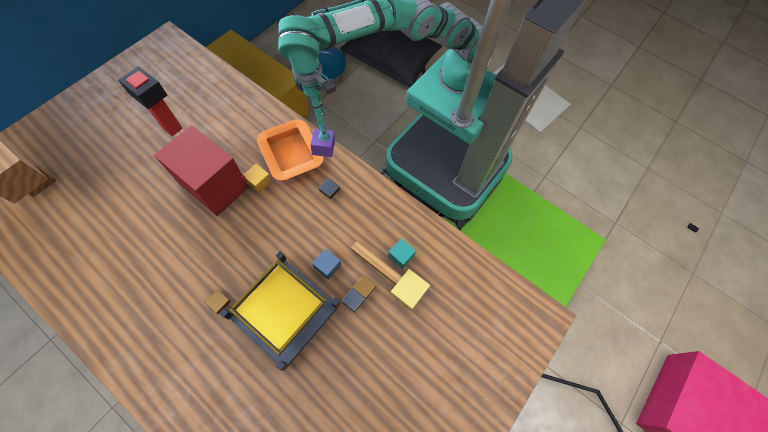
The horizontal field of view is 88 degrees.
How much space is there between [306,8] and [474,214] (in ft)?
6.201

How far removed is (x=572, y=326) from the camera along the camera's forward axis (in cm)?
195.1

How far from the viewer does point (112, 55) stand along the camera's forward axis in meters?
1.949

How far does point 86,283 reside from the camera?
3.809ft

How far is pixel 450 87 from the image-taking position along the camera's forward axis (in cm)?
154.8

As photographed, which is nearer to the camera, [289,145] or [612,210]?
[289,145]

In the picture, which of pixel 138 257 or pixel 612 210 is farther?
pixel 612 210

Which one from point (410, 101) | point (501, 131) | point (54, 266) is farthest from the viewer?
point (410, 101)

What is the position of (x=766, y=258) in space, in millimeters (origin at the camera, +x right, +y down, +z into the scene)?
(2070, 230, 2147)

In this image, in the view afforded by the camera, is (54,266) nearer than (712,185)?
Yes

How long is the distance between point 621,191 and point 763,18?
81.06 inches

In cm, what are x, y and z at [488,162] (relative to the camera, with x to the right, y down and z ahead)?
(43.6, -22.3, 165.6)

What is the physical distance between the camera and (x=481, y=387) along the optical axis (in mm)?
1096

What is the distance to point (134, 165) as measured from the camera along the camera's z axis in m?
1.325

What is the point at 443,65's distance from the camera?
60.96 inches

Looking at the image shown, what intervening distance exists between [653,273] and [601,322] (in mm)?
422

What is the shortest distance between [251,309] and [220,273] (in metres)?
0.213

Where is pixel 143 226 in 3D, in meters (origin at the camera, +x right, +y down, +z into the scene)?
(-0.752, 0.033, 1.240)

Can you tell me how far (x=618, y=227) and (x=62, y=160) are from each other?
2524 millimetres

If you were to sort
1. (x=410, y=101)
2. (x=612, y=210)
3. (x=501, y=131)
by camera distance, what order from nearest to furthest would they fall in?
1. (x=501, y=131)
2. (x=410, y=101)
3. (x=612, y=210)

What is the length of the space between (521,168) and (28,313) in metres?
2.612

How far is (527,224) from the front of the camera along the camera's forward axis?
2151 millimetres

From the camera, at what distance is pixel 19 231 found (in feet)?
3.987
